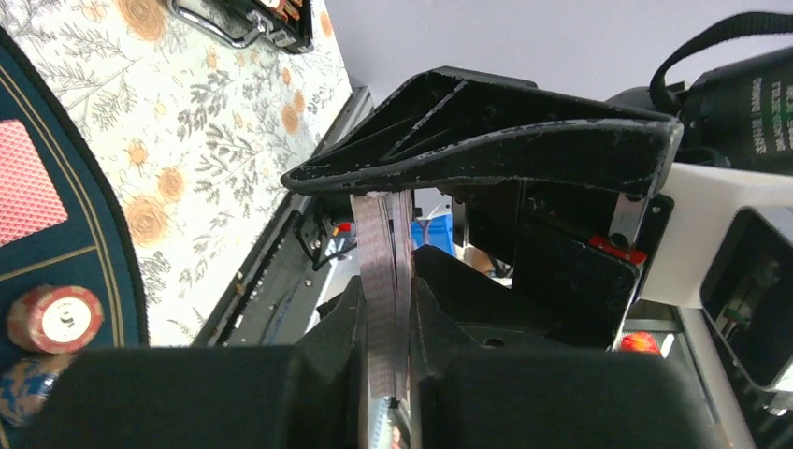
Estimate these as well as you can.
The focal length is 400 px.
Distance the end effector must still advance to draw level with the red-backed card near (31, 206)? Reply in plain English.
Only counting the approach direction, the red-backed card near (31, 206) is forward of the fingertip plane by 8 cm.
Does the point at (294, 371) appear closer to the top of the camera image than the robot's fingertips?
No.
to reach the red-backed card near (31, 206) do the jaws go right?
no
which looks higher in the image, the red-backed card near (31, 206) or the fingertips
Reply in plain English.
The red-backed card near (31, 206) is higher in the image.
